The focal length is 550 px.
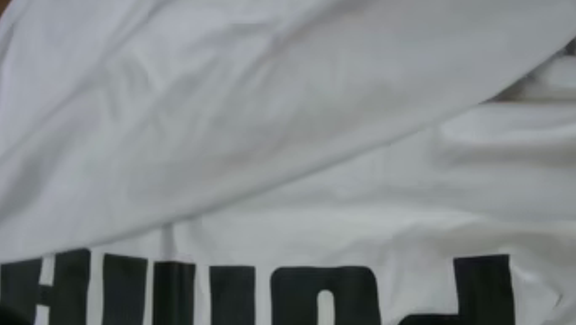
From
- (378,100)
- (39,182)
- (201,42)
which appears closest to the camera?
(378,100)

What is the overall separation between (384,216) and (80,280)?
0.149 m

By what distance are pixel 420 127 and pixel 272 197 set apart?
71 mm

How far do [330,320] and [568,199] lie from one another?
11.1 centimetres

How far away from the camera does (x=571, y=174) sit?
206 millimetres

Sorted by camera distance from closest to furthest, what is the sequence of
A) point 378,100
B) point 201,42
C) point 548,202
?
point 548,202
point 378,100
point 201,42

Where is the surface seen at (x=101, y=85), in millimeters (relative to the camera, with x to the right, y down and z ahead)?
(-85, -35, 271)

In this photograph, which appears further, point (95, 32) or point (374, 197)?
point (95, 32)

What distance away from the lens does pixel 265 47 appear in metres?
0.247

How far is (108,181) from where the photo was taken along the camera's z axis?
0.267 meters

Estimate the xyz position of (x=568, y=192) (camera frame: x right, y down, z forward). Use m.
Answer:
(0.112, 0.012, 0.206)

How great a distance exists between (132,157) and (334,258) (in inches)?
4.15

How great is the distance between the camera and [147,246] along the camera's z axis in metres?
0.260

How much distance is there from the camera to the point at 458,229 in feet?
0.716

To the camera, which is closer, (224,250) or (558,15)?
(558,15)

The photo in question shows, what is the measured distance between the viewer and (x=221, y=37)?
25.3 centimetres

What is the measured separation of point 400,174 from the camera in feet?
0.744

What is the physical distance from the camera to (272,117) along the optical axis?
24.5 centimetres

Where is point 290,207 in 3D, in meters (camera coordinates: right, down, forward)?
(0.002, 0.020, 0.240)

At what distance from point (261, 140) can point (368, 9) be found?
2.83 inches

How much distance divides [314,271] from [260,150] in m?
0.058

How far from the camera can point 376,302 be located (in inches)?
8.85

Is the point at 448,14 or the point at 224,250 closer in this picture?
the point at 448,14
